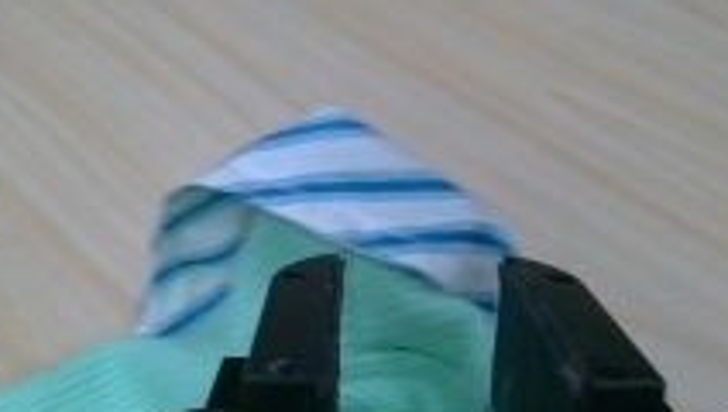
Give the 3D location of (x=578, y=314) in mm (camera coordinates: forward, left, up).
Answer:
(87, -25, -13)

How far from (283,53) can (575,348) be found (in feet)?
0.618

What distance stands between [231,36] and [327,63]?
0.116 feet

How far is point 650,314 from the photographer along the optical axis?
190 millimetres

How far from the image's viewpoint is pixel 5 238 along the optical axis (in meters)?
0.207

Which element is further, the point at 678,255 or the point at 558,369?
the point at 678,255

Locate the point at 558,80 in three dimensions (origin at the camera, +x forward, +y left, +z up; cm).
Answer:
(23.8, -6.0, 3.9)

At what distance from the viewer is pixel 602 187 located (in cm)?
21.4

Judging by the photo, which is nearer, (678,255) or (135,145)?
(678,255)

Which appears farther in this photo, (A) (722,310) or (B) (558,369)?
(A) (722,310)

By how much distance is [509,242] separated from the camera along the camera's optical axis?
0.199 m

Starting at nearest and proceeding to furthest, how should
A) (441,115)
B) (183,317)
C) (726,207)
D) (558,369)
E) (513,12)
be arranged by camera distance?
(558,369)
(183,317)
(726,207)
(441,115)
(513,12)

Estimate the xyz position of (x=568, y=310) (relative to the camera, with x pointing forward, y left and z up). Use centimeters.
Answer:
(8.8, -2.4, -1.2)

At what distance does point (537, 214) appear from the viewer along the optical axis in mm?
208

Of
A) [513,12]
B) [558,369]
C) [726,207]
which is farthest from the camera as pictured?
[513,12]

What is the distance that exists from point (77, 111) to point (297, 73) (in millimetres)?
70

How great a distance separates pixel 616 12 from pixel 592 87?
37 millimetres

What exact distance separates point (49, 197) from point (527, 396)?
0.171 m

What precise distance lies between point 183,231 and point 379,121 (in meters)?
0.069

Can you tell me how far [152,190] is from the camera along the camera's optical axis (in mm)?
216

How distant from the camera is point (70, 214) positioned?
0.211 meters

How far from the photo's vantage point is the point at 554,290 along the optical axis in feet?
0.309

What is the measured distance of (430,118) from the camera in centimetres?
23.0
